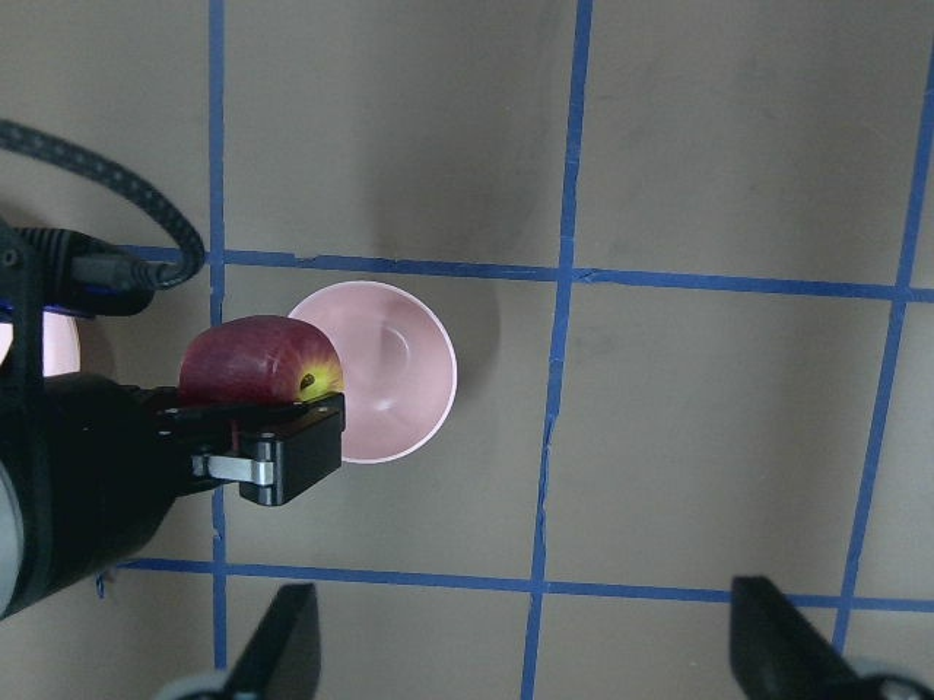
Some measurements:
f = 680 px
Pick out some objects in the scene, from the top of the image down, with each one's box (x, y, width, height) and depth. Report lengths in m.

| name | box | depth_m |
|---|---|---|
| pink plate | [289, 281, 168, 183] | 0.489 |
| pink plate | [0, 312, 80, 64] | 0.479 |

